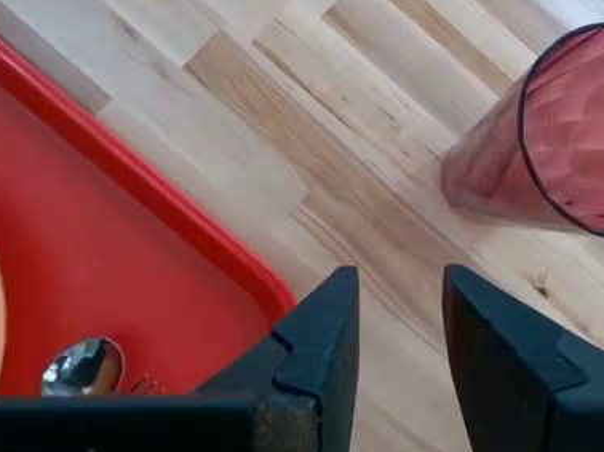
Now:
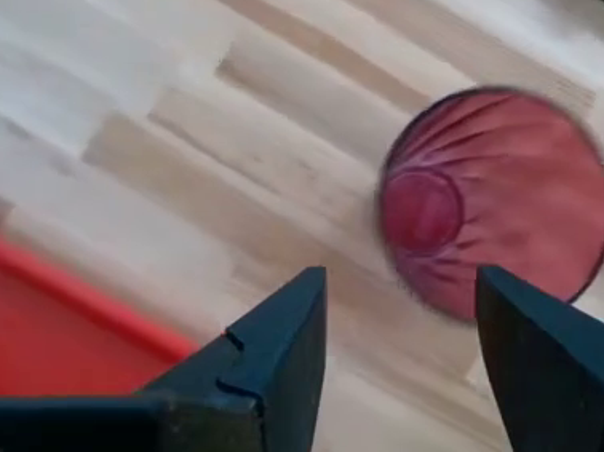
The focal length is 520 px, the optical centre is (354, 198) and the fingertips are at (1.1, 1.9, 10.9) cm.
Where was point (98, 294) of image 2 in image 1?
[175, 191]
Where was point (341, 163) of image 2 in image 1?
[423, 121]
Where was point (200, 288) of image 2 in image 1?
[269, 208]
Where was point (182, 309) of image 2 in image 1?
[248, 223]
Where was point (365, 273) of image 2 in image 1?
[428, 227]
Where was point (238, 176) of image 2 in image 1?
[325, 111]
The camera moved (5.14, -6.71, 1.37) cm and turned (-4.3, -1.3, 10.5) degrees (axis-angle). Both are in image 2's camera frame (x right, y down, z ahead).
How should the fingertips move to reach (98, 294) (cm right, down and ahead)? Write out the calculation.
In image 1: (175, 191)
Lens distortion: small
Corrected for the turn = (175, 191) rotated by (4.3, 1.3, -10.5) degrees = (186, 184)
Disparity in y = 184 - 294 = -110 px
Pixels from centre = 184 - 198 = -14 px
Depth = (focal length * move down - pixels from centre * move ahead) / disparity = (520 * (-6.71) - (-14) * 1.37) / (-110) = (-3489.2 - (-19.18)) / (-110) = -3470.02 / (-110) = 31.5 cm
Right of the camera: about -15.7 cm
Down from the camera: about 5.9 cm
From the fingertips = (right, down, depth) - fingertips = (-15.7, 5.9, 31.5) - (1.1, 1.9, 10.9) = (-16.8, 4.0, 20.6) cm
Would the fingertips close on that exact spot? no
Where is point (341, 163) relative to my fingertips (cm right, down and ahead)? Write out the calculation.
In image 1: (423, 121)
Lens distortion: small
Corrected for the turn = (423, 121) rotated by (4.3, 1.3, -10.5) degrees = (417, 68)
Disparity in y = 68 - 163 = -95 px
Pixels from centre = 68 - 198 = -130 px
Depth = (focal length * move down - pixels from centre * move ahead) / disparity = (520 * (-6.71) - (-130) * 1.37) / (-95) = (-3489.2 - (-178.1)) / (-95) = -3311.1 / (-95) = 34.9 cm
Right of the camera = (x - centre x) * depth / focal length = (341 - 354) * 34.9 / 520 = -0.9 cm
Down from the camera = (y - centre y) * depth / focal length = (163 - 198) * 34.9 / 520 = -2.3 cm
From the fingertips = (right, down, depth) - fingertips = (-0.9, -2.3, 34.9) - (1.1, 1.9, 10.9) = (-2.0, -4.2, 24.0) cm
Would the fingertips close on that exact spot? no
